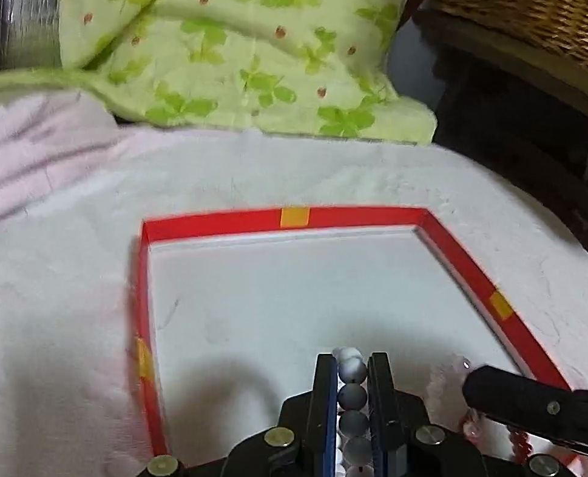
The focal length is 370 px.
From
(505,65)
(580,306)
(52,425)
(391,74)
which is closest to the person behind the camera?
(52,425)

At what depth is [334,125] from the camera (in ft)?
1.823

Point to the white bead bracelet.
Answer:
(351, 399)

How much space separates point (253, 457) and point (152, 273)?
0.697 ft

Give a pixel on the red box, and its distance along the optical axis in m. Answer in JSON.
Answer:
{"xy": [286, 218], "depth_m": 0.310}

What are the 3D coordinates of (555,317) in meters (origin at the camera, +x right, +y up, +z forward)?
(0.263, -0.077, 0.303)

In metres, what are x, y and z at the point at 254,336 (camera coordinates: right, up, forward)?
(-0.026, -0.062, 0.231)

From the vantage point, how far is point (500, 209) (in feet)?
1.545

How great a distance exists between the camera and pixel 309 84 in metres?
0.639

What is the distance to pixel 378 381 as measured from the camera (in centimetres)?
9.7

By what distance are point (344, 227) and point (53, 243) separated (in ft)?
0.879

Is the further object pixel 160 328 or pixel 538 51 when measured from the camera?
pixel 538 51

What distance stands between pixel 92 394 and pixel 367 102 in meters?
0.634

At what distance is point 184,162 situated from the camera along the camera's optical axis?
1.364 ft

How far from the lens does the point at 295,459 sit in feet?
0.234

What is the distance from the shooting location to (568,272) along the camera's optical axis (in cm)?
37.9

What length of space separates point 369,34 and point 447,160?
346mm

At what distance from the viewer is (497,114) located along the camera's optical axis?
0.901m

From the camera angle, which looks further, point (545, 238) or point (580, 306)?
point (545, 238)
